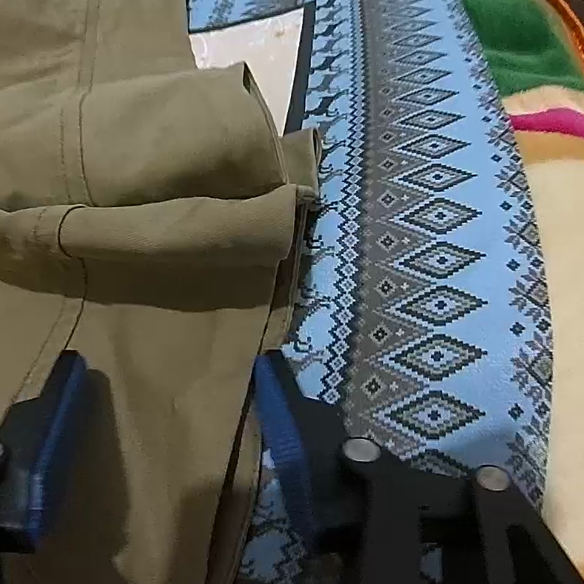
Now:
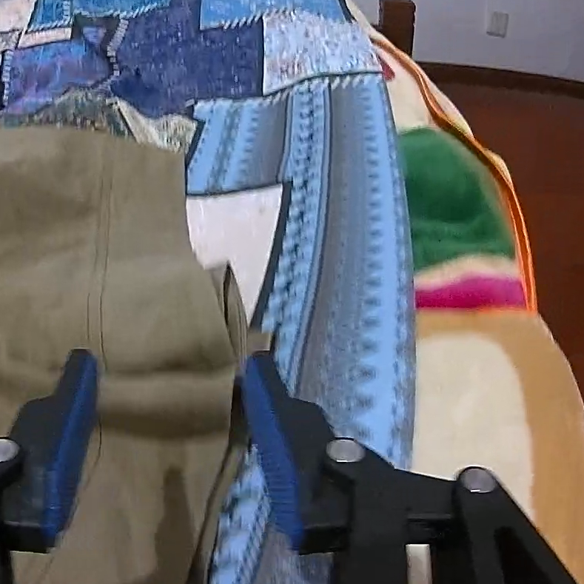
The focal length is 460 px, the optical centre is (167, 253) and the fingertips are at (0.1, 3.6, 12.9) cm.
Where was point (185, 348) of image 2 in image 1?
[204, 155]
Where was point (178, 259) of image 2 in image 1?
[184, 72]
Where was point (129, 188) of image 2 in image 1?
[119, 17]
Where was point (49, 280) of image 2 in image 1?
[15, 101]
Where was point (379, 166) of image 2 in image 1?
out of view
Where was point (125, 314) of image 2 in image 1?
[114, 124]
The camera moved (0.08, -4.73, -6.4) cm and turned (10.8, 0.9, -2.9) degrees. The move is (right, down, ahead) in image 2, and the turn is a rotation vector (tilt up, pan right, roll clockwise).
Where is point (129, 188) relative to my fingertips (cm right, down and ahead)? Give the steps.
Same point in image 1: (119, 17)
Lens distortion: too large to triangulate
Depth ~ 35.9 cm
Right of the camera = (x - centre x) * depth / focal length = (129 - 167) * 35.9 / 460 = -3.0 cm
Down from the camera = (y - centre y) * depth / focal length = (188 - 253) * 35.9 / 460 = -5.1 cm
Offset = (right, down, depth) - fingertips = (-3.0, -5.1, 35.9) - (0.1, 3.6, 12.9) = (-3.1, -8.7, 23.0) cm
Between the fingers? no
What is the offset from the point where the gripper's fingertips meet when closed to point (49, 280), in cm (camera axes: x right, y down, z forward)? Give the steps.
Same point in image 1: (15, 101)
Lens distortion: too large to triangulate
Depth ~ 24.6 cm
Right of the camera ~ -6.5 cm
Down from the camera ~ 1.5 cm
Offset = (right, down, depth) - fingertips = (-6.5, 1.5, 24.6) - (0.1, 3.6, 12.9) = (-6.6, -2.1, 11.7) cm
Between the fingers? no
